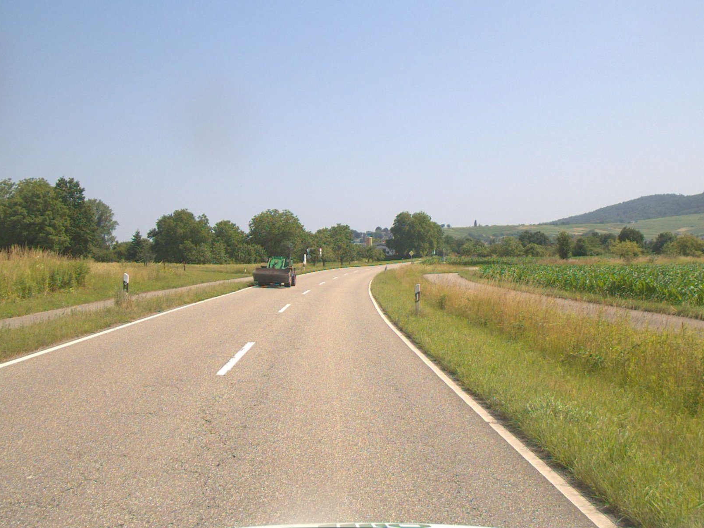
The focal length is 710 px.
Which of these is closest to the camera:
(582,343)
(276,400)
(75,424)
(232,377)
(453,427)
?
(75,424)

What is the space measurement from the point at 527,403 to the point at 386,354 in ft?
18.2

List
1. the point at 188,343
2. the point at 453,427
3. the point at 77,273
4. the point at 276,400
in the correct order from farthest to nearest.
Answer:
the point at 77,273 → the point at 188,343 → the point at 276,400 → the point at 453,427

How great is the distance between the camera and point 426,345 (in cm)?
1323

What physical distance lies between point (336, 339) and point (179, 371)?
17.8 ft

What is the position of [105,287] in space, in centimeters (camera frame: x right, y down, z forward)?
(-1068, 96, 3060)

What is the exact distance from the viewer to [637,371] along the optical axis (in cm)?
877

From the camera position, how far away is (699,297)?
68.0ft

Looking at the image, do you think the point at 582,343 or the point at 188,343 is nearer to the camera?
the point at 582,343

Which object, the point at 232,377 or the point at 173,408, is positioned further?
the point at 232,377

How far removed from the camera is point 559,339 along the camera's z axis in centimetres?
1165

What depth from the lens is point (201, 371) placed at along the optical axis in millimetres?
10015

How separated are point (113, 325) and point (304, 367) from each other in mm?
6726

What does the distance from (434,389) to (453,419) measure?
6.04ft

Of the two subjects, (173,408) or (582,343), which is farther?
(582,343)

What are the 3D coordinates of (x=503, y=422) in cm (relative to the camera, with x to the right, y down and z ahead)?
(153, 153, 723)

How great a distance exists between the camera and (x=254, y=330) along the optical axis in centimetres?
1594

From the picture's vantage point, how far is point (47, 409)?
282 inches

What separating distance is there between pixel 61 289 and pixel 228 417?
23637mm

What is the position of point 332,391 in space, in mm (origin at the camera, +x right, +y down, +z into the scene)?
(-236, 1502, 8801)

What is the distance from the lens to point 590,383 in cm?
889

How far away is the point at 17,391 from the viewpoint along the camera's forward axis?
799cm

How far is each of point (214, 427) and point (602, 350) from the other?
601 centimetres
